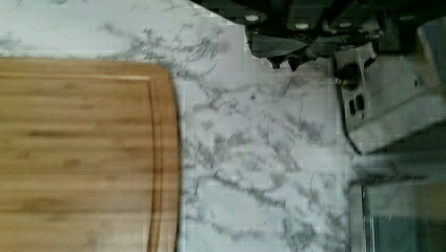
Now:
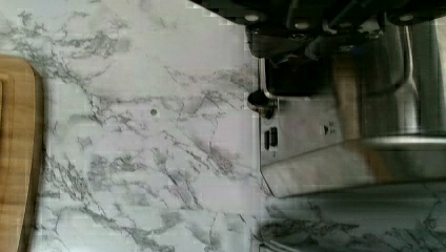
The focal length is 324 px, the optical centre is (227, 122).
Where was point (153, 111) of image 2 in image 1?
[252, 96]
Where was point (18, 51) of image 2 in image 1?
[148, 60]
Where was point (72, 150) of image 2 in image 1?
[199, 132]
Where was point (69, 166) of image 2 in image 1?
[199, 144]
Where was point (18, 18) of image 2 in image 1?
[143, 34]
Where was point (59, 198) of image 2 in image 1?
[195, 170]
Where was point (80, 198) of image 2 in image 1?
[210, 169]
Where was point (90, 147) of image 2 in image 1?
[212, 128]
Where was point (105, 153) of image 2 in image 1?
[223, 132]
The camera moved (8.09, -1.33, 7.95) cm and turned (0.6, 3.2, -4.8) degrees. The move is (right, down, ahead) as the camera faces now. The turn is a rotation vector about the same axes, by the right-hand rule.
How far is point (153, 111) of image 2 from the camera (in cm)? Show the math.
Match in image 1: (252, 96)
Lens distortion: small
Corrected for the turn = (252, 96) rotated by (-0.6, -3.2, 4.8) degrees = (236, 101)
Disparity in x = 236 - 153 = 83 px
Pixels from centre = 236 - 227 = 9 px
Depth = (focal length × move right - pixels from centre × move ahead) / disparity = (324 × 8.09 - 9 × 7.95) / 83 = (2621.16 - 71.55) / 83 = 2549.61 / 83 = 30.7 cm
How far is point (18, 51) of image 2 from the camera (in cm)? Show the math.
Match in image 1: (148, 60)
Lens distortion: small
Corrected for the turn = (148, 60) rotated by (-0.6, -3.2, 4.8) degrees = (134, 55)
Disparity in x = 134 - 18 = 116 px
Pixels from centre = 134 - 227 = -93 px
Depth = (focal length × move right - pixels from centre × move ahead) / disparity = (324 × 8.09 - (-93) × 7.95) / 116 = (2621.16 - (-739.35)) / 116 = 3360.51 / 116 = 29.0 cm
